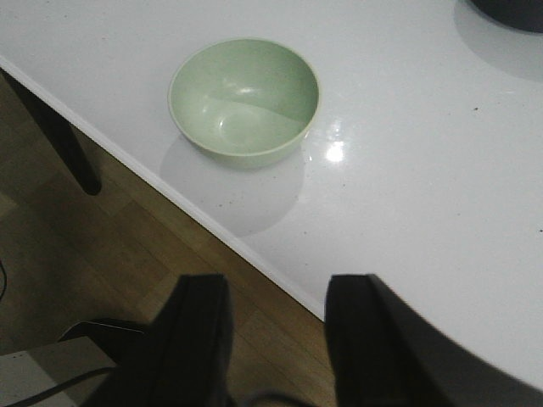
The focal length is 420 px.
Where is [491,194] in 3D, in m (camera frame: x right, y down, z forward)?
(0.206, 0.001, 0.390)

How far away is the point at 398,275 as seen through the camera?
1.164 ft

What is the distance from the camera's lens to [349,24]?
0.493 m

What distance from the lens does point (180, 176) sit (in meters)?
0.398

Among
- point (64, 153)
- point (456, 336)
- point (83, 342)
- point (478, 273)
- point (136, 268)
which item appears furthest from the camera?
point (136, 268)

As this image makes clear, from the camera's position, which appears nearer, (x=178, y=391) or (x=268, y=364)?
(x=178, y=391)

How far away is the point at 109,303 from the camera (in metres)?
1.094

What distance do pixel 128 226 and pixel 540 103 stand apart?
103.2 cm

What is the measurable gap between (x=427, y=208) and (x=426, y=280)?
2.67 inches

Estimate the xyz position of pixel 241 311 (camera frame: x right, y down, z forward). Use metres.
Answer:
(-0.071, 0.305, 1.083)

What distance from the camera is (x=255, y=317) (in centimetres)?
107.6

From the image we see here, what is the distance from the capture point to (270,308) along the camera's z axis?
1.085m

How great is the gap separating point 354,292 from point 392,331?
16mm

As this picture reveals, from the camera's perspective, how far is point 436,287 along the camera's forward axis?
1.149 feet

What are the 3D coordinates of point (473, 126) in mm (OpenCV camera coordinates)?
(206, -68, 425)

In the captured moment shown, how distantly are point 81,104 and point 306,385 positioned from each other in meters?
0.839

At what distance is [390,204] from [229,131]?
169mm

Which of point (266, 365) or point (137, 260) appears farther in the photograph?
point (137, 260)

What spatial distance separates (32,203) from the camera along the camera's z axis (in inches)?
48.31

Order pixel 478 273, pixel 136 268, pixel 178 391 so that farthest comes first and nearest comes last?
pixel 136 268, pixel 478 273, pixel 178 391

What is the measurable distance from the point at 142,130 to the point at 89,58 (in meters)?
0.119

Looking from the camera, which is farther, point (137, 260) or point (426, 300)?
point (137, 260)

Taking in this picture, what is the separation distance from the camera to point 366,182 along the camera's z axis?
1.296 ft
